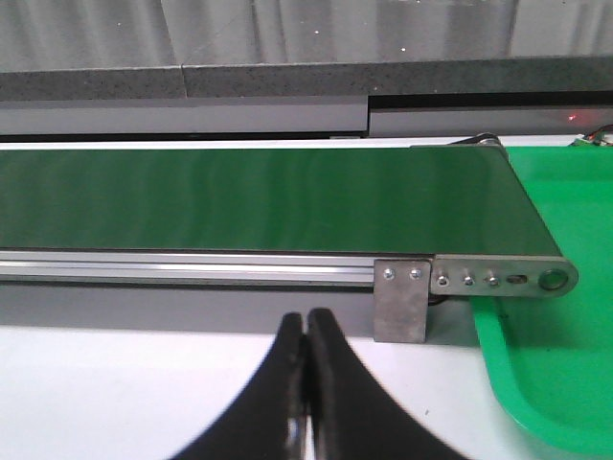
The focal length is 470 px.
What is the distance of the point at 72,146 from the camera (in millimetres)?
609

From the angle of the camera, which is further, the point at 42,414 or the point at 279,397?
the point at 42,414

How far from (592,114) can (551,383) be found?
1.349 ft

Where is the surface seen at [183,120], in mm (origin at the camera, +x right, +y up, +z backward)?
(-167, 131, -620)

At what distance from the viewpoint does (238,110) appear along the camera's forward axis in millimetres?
605

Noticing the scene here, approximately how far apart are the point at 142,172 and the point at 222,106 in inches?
9.23

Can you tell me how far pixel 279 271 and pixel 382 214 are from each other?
0.082 metres

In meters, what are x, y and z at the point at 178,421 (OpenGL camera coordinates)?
(-0.078, -0.119, -0.280)

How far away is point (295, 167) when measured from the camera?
1.273 feet

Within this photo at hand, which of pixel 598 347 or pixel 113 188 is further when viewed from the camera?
pixel 113 188

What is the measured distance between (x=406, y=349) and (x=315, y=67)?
36.0 centimetres

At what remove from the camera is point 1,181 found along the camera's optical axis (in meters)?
0.395

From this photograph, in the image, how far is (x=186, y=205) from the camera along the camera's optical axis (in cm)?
34.7

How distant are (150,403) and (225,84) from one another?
0.395 metres

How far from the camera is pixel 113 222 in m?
0.332

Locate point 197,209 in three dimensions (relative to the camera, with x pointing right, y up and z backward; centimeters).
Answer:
(-8.2, 0.8, -34.1)

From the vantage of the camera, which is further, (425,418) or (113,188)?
(113,188)

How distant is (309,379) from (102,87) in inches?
23.40

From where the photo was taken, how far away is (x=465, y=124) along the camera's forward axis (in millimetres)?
589

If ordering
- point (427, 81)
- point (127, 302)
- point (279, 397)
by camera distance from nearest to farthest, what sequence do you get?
point (279, 397) → point (127, 302) → point (427, 81)

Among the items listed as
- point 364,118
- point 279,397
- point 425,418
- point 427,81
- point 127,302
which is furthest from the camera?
point 364,118

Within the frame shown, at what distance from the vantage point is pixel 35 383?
1.015 feet

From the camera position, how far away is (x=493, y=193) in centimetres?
33.6
